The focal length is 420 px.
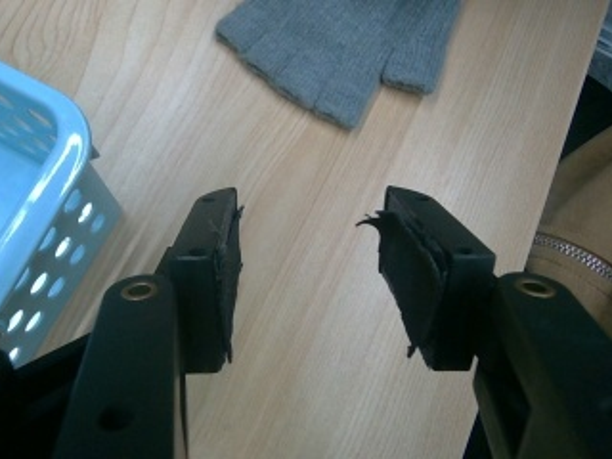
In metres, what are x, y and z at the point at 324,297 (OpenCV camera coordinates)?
(0.008, 0.032, 0.193)

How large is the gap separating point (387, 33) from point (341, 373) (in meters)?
0.180

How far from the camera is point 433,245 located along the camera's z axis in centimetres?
8.5

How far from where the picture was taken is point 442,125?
22.8cm

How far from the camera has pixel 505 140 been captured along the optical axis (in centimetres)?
23.2

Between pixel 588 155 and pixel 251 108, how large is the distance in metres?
0.230

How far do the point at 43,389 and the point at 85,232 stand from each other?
0.106 meters

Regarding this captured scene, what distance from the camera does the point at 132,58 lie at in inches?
8.26

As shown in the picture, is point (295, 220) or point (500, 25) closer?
point (295, 220)

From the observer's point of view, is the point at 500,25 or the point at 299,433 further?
the point at 500,25

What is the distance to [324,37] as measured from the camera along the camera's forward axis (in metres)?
0.223

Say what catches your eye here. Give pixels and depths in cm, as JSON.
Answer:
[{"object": "grey glove", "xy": [341, 46], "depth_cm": 22.3}]

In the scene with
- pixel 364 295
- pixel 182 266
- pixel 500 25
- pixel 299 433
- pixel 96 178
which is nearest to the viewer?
pixel 182 266

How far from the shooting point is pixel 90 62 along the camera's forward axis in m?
0.205

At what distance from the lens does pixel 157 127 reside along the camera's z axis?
202 millimetres

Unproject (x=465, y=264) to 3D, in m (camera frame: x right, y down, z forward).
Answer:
(0.029, 0.007, 0.078)

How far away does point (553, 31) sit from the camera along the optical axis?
0.848 ft
